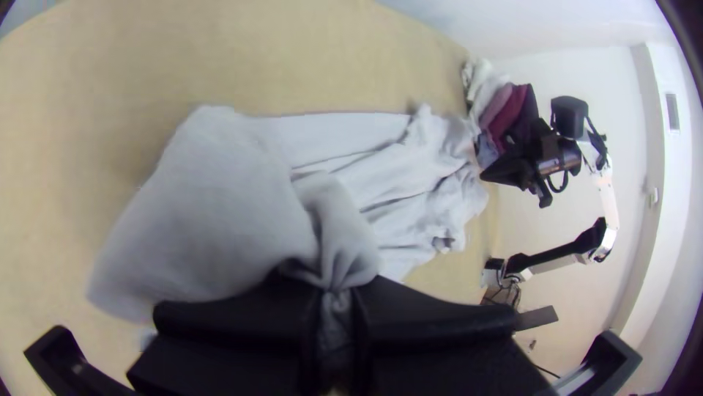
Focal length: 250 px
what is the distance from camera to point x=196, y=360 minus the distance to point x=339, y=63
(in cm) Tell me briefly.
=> Approximately -22.4 cm.
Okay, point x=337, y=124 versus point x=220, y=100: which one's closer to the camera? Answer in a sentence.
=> It's point x=220, y=100.
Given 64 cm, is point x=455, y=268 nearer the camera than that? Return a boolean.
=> True
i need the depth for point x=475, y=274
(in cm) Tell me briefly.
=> About 57.4 cm from the camera.
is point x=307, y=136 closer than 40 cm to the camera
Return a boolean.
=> True
